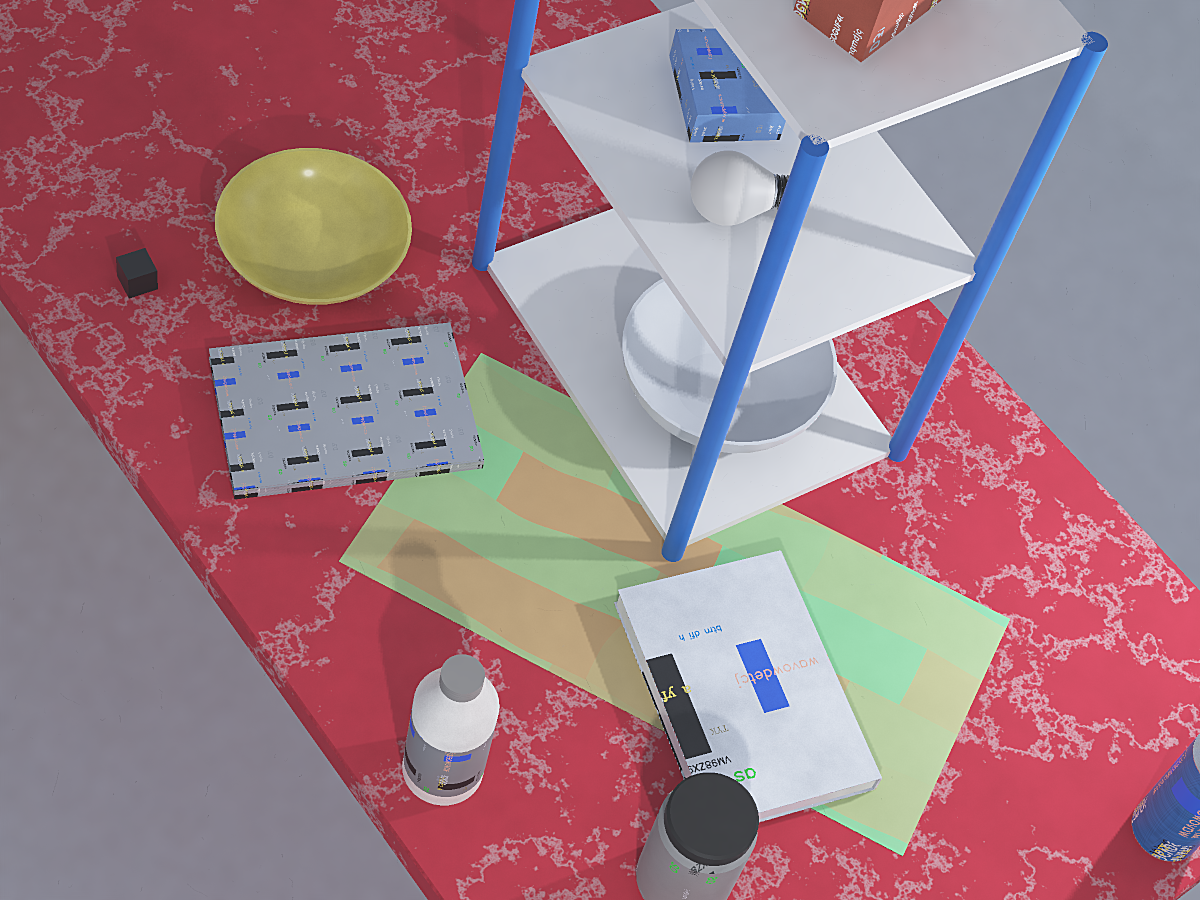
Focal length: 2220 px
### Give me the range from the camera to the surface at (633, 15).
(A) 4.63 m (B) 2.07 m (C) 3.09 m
B

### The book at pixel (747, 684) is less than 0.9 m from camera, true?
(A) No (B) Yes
A

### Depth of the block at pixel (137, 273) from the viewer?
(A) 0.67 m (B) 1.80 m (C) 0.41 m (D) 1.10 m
B

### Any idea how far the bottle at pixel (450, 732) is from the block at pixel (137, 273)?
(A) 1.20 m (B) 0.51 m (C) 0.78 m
B

